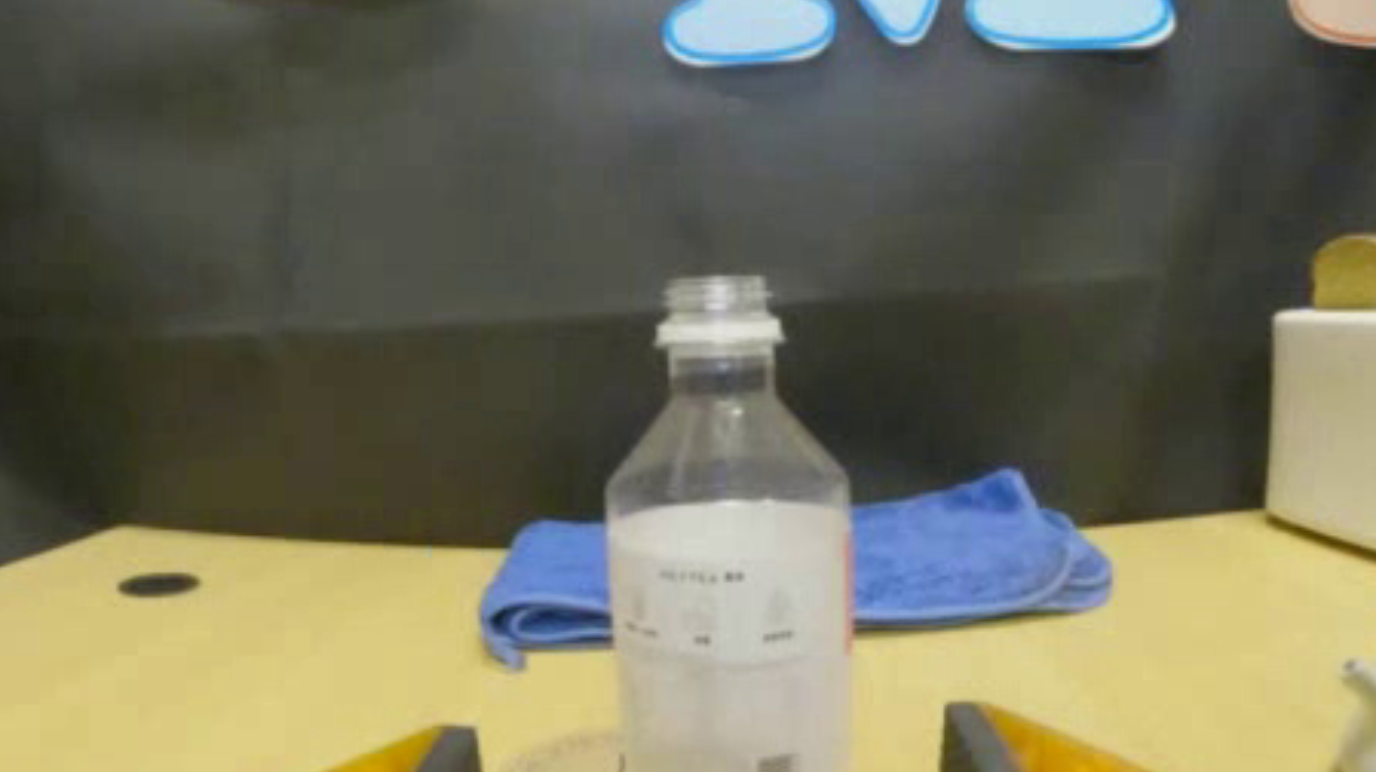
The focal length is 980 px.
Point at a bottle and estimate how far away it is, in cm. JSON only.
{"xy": [724, 491], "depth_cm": 22.4}
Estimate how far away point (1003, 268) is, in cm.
65.4
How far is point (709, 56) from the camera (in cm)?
66.2
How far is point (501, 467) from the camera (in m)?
0.693
